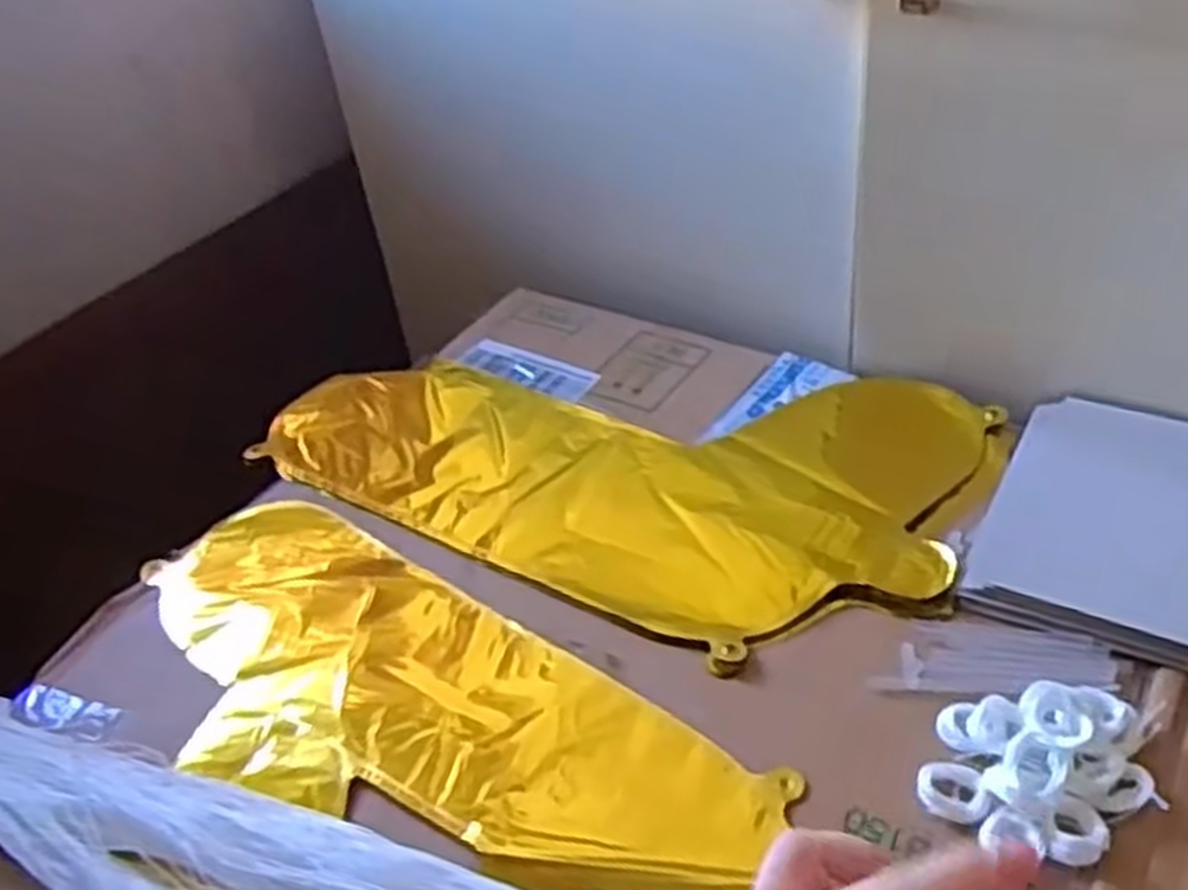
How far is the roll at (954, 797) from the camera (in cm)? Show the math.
Opposite edges: (917, 797), (991, 797)
Physical size ≈ 3.0 cm
Size in the image = 991 − 917 = 74 px
Focal length ≈ 1100 px
Distance from the camera = focal length × physical size ÷ size in the image = 1100 × 3.0 ÷ 74 = 44.6 cm
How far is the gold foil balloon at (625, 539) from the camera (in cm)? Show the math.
Opposite edges: (244, 458), (997, 482)
Physical size ≈ 44.3 cm
Size in the image = √((997 − 244)² + (482 − 458)²) = 753 px
Distance from the camera = focal length × physical size ÷ size in the image = 1100 × 44.3 ÷ 753 = 64.7 cm
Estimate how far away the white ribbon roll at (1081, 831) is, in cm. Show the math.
Opposite edges: (1074, 797), (1074, 867)
Physical size ≈ 2.7 cm
Size in the image = 867 − 797 = 70 px
Distance from the camera = focal length × physical size ÷ size in the image = 1100 × 2.7 ÷ 70 = 42.4 cm
